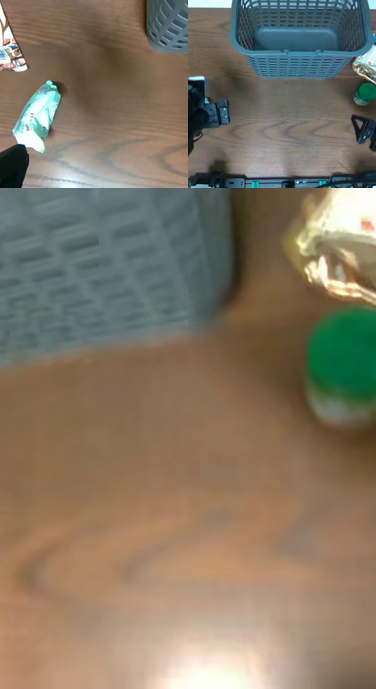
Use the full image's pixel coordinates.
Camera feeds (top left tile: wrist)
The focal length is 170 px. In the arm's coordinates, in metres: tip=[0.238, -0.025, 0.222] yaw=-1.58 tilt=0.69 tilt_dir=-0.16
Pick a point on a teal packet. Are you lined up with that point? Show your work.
Teal packet: at (37, 117)
Spot straight below the gripper: (93, 139)
Error right in the picture ≈ -0.091 m
Error up in the picture ≈ 0.035 m
Picture right, in the arm's axes = (cos(yaw), sin(yaw)) = (cos(-1.58), sin(-1.58)) = (-0.009, -1.000)
Picture up, in the arm's axes = (-sin(yaw), cos(yaw)) = (1.000, -0.009)
Move = error right × picture right + error up × picture up = -0.091 × (-0.009, -1.000) + 0.035 × (1.000, -0.009) = (0.036, 0.091) m
New position = tip + move = (0.238, -0.025) + (0.036, 0.091) = (0.274, 0.066) m
Length of the move = √(0.036² + 0.091²) = 0.098 m
Lined up (within 0.02 m)? 0.098 ≥ 0.02, so no
